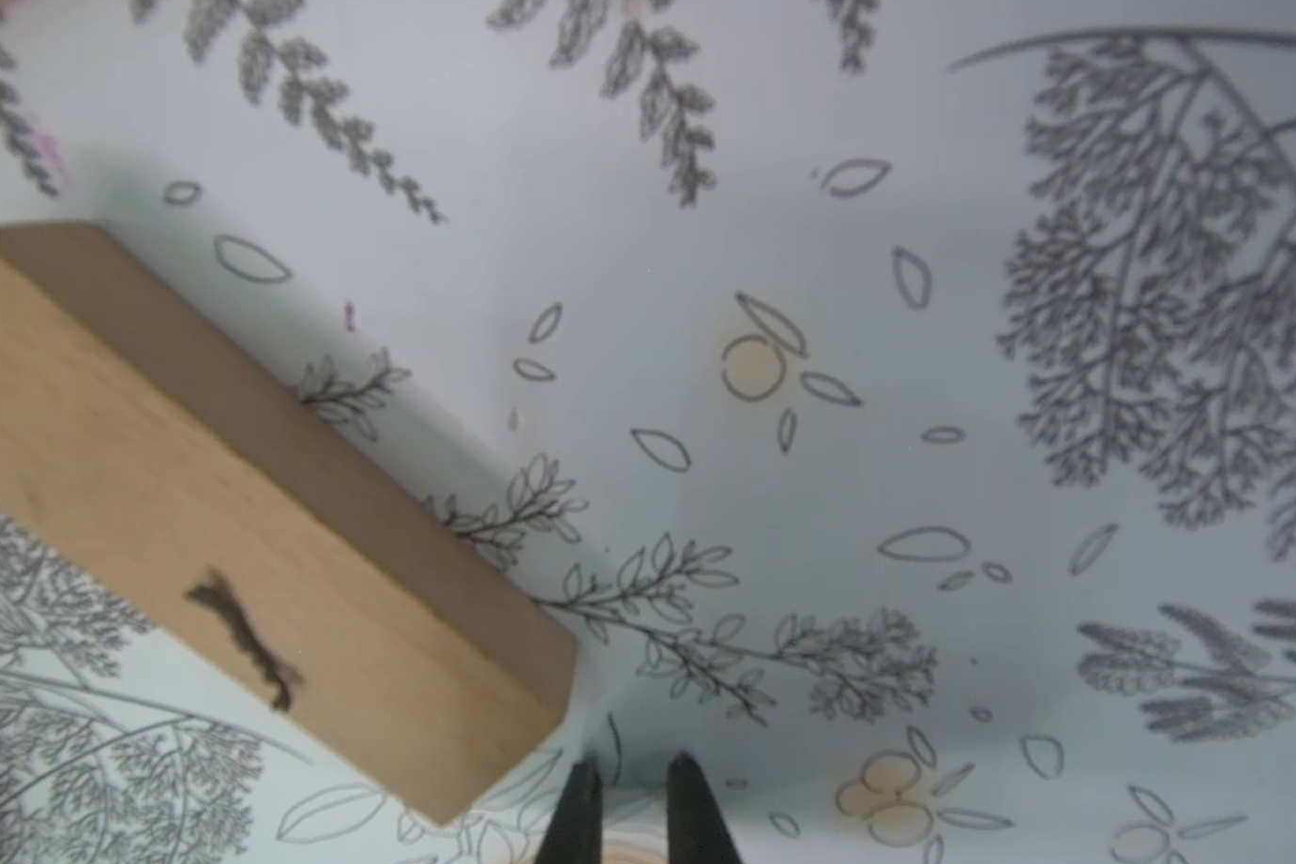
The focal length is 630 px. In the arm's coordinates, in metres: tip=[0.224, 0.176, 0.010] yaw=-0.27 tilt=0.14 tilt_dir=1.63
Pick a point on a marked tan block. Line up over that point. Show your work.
Marked tan block: pixel (68, 386)
Spot straight below the gripper: (629, 788)
Gap right in the image ≈ -0.056 m
Gap up in the image ≈ 0.062 m
Image right, in the arm's axes = (cos(yaw), sin(yaw)) = (cos(-0.27), sin(-0.27)) = (0.964, -0.267)
Image up, in the arm's axes = (-sin(yaw), cos(yaw)) = (0.267, 0.964)
Move = gap right · image right + gap up · image up = -0.056 · (0.964, -0.267) + 0.062 · (0.267, 0.964) = (-0.037, 0.075) m
Goal = tip + move = (0.224, 0.176) + (-0.037, 0.075) = (0.187, 0.251) m
Length of the move = √((-0.037)² + 0.075²) = 0.084 m
Lined up before moving (within 0.02 m)? 0.084 ≥ 0.02, so no
